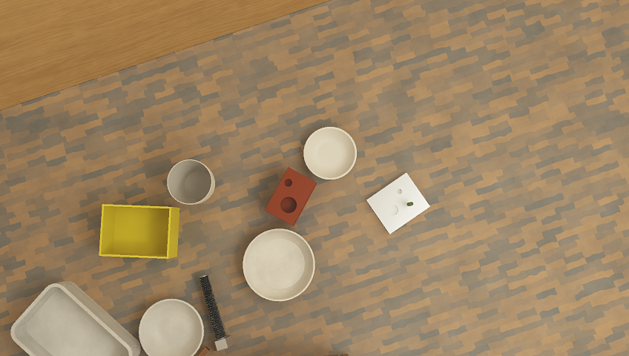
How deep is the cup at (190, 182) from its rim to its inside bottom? Around 0.08 metres
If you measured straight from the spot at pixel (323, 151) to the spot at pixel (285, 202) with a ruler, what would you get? Around 0.12 metres
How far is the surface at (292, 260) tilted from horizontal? Around 0°
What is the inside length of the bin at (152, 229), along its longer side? Around 0.11 metres
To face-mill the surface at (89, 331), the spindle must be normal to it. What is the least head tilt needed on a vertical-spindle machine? Around 0°
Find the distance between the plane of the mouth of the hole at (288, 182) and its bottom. Around 0.01 metres
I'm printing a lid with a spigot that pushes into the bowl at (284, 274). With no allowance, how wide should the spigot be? Around 0.11 metres
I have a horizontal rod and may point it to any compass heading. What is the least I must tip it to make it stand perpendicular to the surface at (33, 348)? Around 1°
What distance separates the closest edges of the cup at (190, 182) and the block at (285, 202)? Around 0.09 metres
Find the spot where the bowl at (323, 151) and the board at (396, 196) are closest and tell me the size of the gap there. Around 0.06 metres
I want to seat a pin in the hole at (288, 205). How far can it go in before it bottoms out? Around 0.02 metres
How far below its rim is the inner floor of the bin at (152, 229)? Around 0.06 metres
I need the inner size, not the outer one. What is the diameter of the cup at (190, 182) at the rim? Around 0.07 metres
